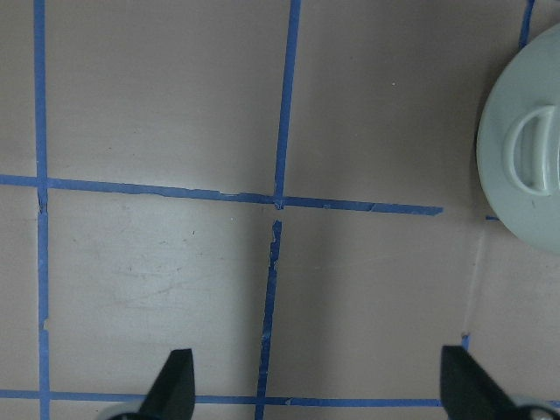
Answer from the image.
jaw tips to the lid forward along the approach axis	19.0 cm
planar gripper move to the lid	right: 18.3 cm; up: 9.0 cm
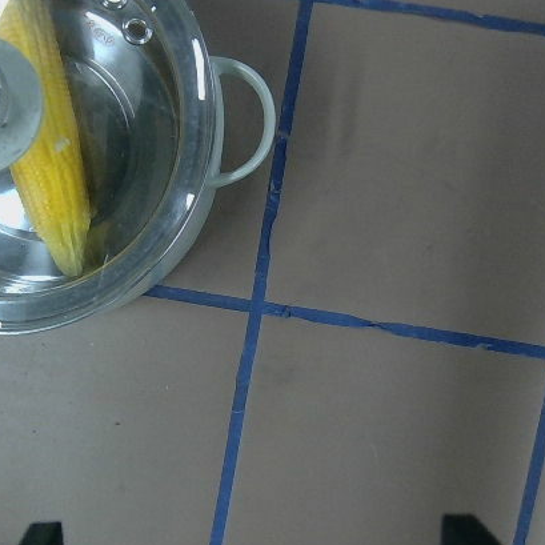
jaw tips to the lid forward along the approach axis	16.2 cm
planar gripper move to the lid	left: 11.3 cm; up: 12.0 cm
